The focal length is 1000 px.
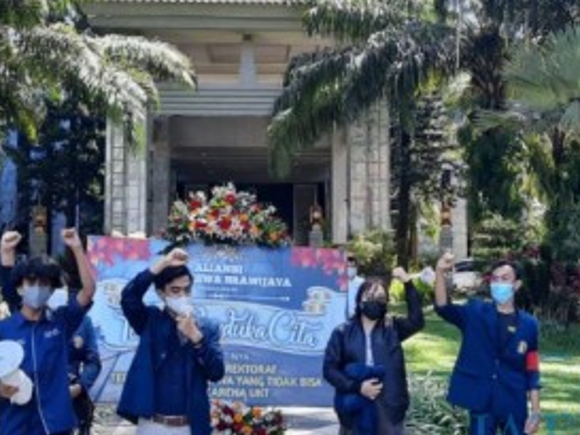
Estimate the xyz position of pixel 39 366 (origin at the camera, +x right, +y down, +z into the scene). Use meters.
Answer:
(-1.29, 0.77, 5.20)

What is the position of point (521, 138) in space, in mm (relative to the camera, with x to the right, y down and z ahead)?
(4354, -1476, 18718)

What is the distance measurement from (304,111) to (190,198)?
1290 centimetres

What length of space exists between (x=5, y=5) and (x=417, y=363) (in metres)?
10.5

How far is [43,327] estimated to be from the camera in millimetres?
5324

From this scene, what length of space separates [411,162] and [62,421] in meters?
27.9

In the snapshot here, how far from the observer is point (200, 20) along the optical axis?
22061 mm

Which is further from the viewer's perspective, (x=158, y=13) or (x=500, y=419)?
(x=158, y=13)

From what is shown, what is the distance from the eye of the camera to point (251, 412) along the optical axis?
724 centimetres

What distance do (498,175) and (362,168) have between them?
16.7 feet

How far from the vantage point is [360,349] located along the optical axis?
19.1ft

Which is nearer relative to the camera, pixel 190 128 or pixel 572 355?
pixel 572 355

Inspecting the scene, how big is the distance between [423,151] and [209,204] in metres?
28.5

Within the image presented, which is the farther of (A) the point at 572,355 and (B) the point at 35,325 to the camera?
(A) the point at 572,355

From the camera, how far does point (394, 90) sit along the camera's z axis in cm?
1897

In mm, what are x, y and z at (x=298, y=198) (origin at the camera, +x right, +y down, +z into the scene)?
(330, -720, 37783)

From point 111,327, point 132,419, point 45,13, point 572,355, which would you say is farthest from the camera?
point 45,13

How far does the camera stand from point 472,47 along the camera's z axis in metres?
18.9

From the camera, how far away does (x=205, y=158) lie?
3034 centimetres

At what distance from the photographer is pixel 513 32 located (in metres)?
18.5

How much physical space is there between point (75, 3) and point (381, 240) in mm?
8056

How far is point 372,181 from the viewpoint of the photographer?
2384 centimetres

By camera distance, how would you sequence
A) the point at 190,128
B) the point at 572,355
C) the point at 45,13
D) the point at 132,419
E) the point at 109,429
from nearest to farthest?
the point at 132,419 < the point at 109,429 < the point at 572,355 < the point at 45,13 < the point at 190,128
